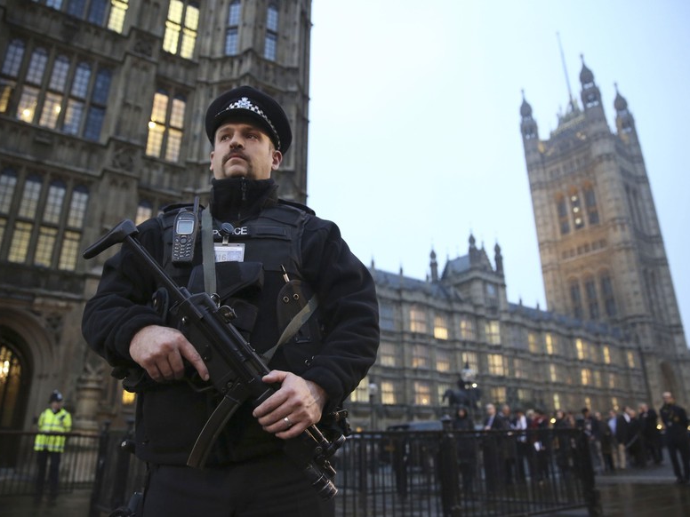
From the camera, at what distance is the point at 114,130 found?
13.8 meters

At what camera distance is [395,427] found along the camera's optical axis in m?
22.0

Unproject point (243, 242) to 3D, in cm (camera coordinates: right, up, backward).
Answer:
(-46, 7, -213)

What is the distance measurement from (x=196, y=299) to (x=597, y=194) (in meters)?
84.7

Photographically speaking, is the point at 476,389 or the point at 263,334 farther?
the point at 476,389

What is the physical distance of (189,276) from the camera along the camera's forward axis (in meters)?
2.05

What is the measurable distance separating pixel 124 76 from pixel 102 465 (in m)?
11.6

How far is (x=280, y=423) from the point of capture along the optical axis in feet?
5.38

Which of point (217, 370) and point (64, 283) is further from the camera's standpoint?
point (64, 283)

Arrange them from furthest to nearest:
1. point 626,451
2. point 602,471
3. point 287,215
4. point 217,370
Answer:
point 626,451
point 602,471
point 287,215
point 217,370

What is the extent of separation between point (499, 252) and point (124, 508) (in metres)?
54.3

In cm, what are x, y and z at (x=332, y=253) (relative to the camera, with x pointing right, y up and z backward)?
(-6, 2, -222)

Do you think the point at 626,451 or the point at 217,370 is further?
the point at 626,451

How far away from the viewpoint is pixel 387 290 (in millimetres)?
42171

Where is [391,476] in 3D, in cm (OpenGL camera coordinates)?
(68, -318, -688)

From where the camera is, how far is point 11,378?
11952 mm

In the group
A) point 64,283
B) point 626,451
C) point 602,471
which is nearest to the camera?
point 64,283

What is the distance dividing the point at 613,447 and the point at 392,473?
13.5 metres

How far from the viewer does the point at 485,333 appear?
4772cm

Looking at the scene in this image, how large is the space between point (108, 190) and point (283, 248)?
42.7 ft

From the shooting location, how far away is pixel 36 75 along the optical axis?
1353cm

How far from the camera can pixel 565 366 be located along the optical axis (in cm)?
5585

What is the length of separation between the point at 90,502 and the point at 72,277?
22.1 ft
